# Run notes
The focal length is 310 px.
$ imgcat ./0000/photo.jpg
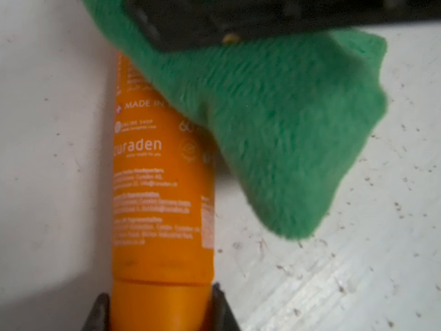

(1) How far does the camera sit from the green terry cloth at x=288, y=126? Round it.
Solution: 3 inches.
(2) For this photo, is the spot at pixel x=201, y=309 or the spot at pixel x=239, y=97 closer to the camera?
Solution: The spot at pixel x=239, y=97.
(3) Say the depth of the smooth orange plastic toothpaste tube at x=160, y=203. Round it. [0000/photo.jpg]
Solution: 3 inches.
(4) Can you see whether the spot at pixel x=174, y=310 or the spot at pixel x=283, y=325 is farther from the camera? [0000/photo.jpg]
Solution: The spot at pixel x=283, y=325.
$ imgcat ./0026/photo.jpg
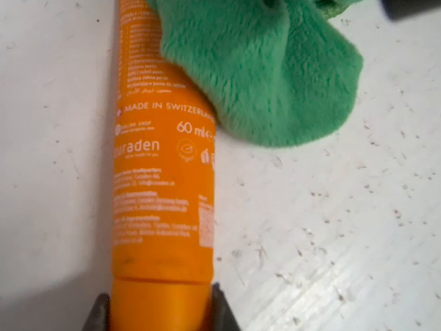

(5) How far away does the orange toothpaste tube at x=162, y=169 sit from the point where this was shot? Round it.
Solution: 4 inches.
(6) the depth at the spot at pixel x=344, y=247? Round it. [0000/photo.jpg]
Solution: 5 inches.
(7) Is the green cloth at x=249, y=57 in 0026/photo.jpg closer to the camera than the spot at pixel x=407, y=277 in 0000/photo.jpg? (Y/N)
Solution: Y.
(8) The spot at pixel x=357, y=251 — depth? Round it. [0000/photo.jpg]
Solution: 5 inches.
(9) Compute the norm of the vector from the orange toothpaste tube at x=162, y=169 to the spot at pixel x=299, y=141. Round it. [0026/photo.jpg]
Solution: 2 inches.
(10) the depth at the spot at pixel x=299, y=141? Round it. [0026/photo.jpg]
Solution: 5 inches.
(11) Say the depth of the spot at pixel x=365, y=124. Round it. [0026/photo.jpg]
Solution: 5 inches.
